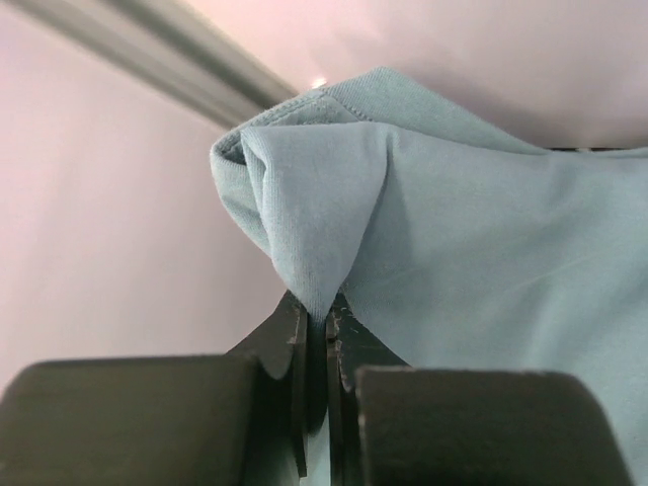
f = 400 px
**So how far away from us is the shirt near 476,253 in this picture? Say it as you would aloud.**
Fifteen centimetres.

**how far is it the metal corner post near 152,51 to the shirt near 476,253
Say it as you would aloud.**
Sixteen centimetres.

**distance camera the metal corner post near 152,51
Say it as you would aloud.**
Sixteen centimetres.

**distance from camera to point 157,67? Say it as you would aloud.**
Seventeen centimetres.

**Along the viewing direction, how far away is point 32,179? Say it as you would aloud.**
Fifteen centimetres.

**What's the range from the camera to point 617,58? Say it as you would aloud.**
Fourteen centimetres.

